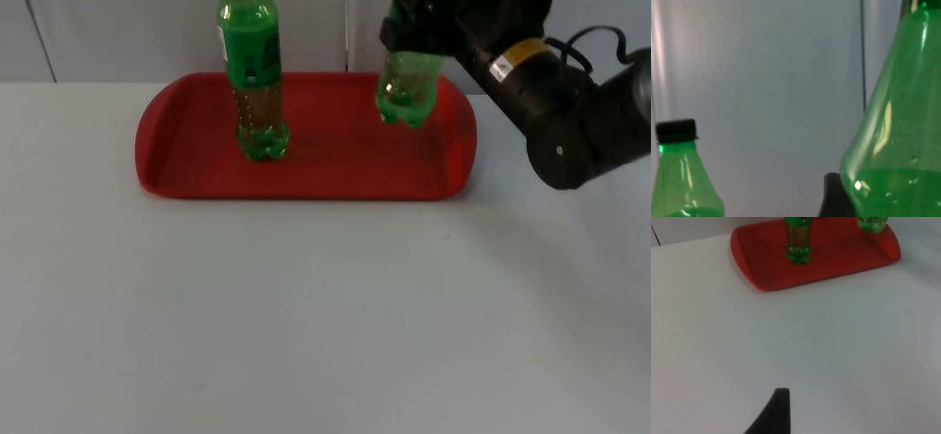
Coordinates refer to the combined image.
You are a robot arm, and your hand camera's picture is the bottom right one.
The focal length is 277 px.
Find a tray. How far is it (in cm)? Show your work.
Pixel: (832, 266)
Opposite edges: (736, 262), (894, 234)
Apparent size = √((894 - 736)² + (262 - 234)²) = 160 px
Real size ≈ 38.5 cm
Depth = focal length × real size / apparent size = 277 × 38.5 / 160 = 66.7 cm
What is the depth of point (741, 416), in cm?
41.0
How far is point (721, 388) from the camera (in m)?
0.438
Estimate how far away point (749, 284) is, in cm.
59.6
